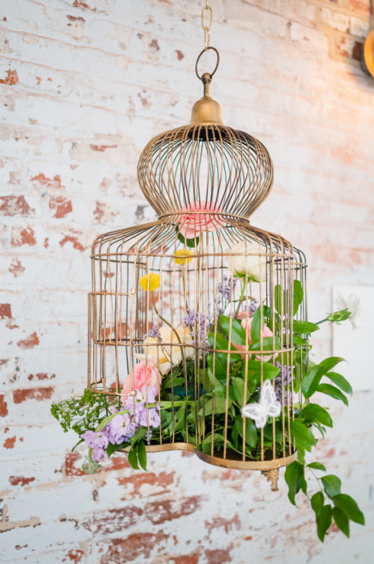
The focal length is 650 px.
<question>How far into the scene is the white flower seen at 166,349, counting from the camera? Answer in a sentence.</question>
<answer>It's 100.5cm away.</answer>
<question>When you look at this photo, can you tell me which of the two, the gold birdcage seen at 201,297 or the white butterfly ornament seen at 263,406, is positioned farther away from the camera that took it? Answer in a sentence.</question>
<answer>My answer is the gold birdcage.</answer>
<question>Looking at this photo, what's the depth of the floral arrangement seen at 246,369? Tell me briefly.</question>
<answer>About 86.3cm from the camera.</answer>
<question>How far is the gold birdcage seen at 201,297 from the white flower seen at 166,349? Answer in a sentence.</question>
<answer>I get 10.2cm.</answer>
<question>Checking: how far is the point at 13,302 from my camera right now? Tell me briefly.</question>
<answer>Close to 132.2cm.</answer>
